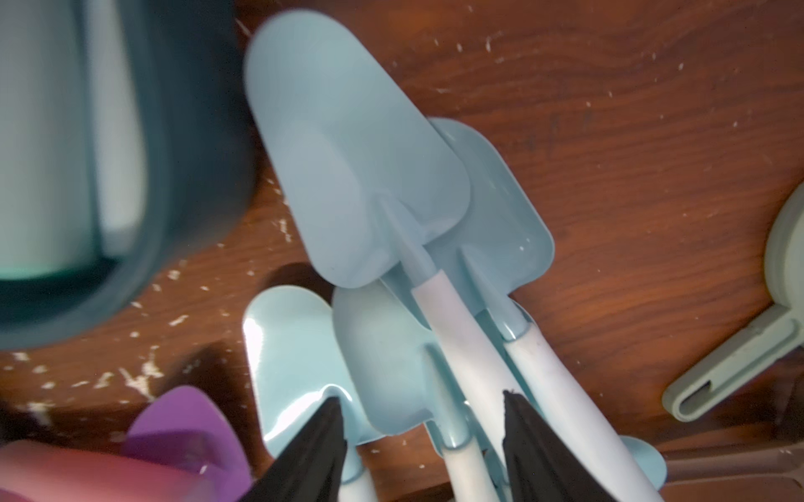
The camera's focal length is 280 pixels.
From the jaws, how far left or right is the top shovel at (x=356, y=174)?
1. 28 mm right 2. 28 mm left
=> 2
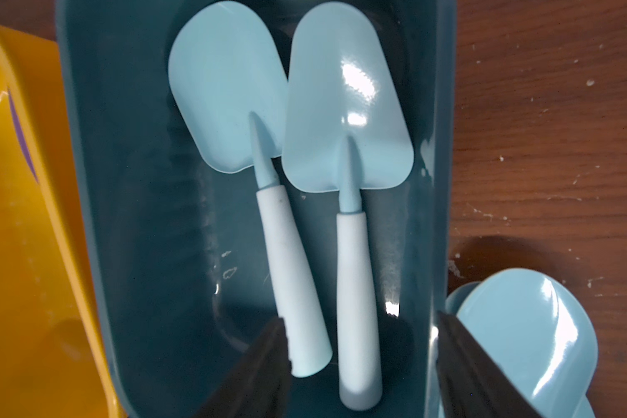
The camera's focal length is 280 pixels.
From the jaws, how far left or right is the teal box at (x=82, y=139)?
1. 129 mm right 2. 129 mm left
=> 2
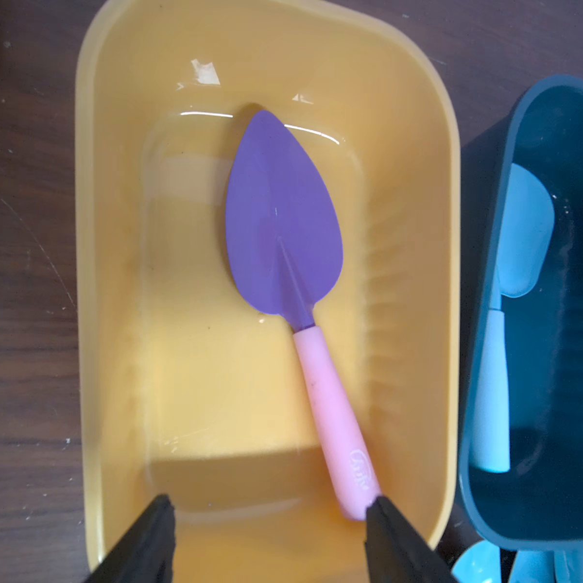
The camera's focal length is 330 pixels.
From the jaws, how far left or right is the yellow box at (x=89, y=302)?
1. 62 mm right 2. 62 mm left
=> 2
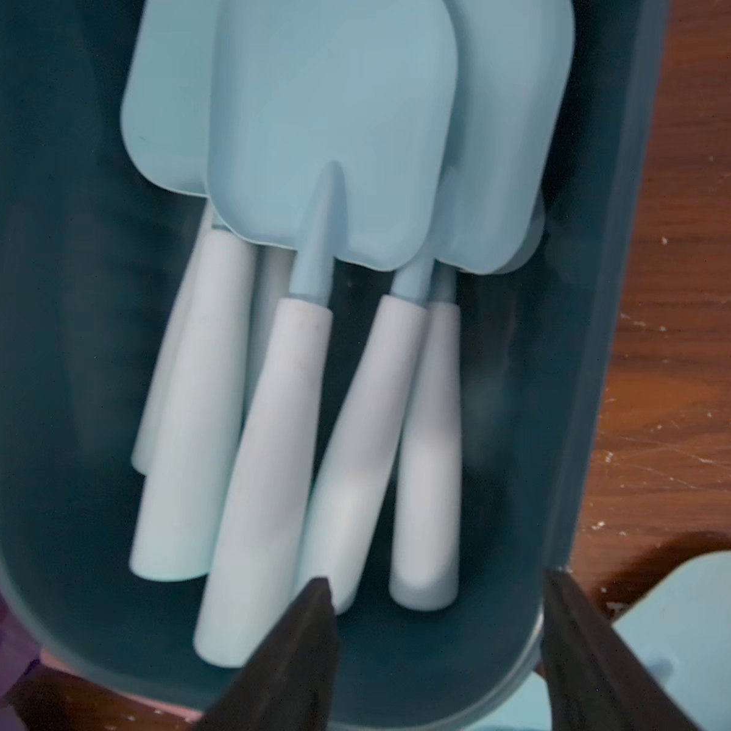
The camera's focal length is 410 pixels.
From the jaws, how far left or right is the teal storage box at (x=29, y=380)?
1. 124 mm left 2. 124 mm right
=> 1
